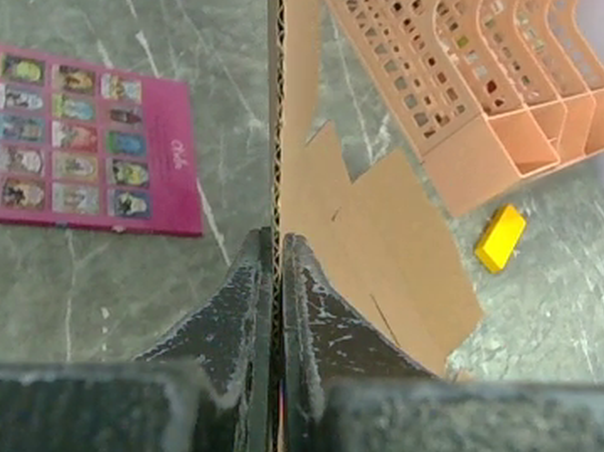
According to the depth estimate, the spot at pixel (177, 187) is 48.0 cm from the camera.
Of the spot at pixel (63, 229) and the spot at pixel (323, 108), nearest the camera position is the spot at pixel (63, 229).
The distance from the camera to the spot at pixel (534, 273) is 69.6 cm.
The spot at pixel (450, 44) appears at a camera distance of 70.1 cm.
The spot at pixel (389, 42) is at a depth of 65.8 cm.
